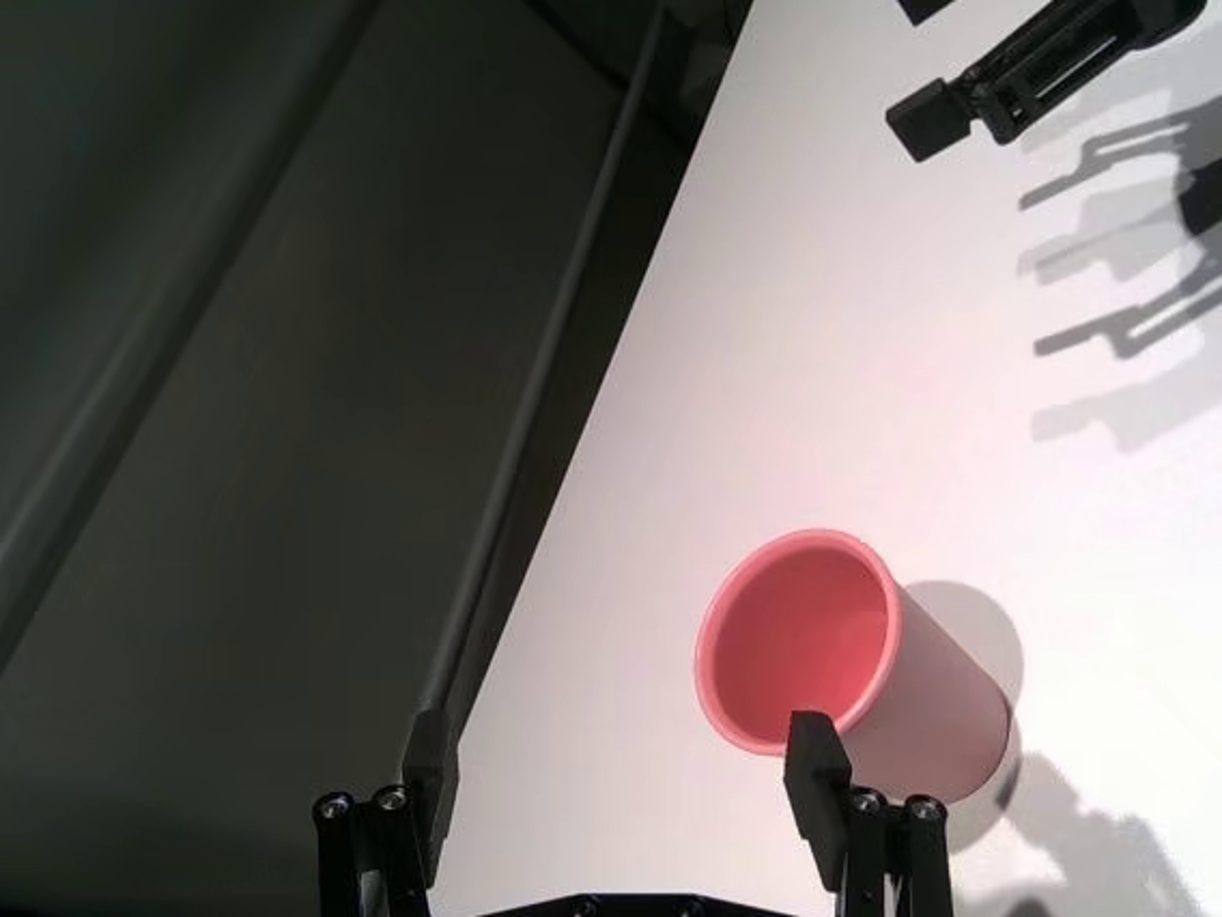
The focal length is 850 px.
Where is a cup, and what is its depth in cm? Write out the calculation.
Position in the image: (812, 627)
Edge pixels: (732, 572), (942, 799)
Size in the image = sqrt((942 - 732)^2 + (799 - 572)^2) = 309 px
True size ≈ 9.2 cm
Depth = focal length * true size / size in the image = 850 * 9.2 / 309 = 25.3 cm
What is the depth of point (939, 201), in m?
0.400
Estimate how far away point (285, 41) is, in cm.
99.4
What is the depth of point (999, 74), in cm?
22.6
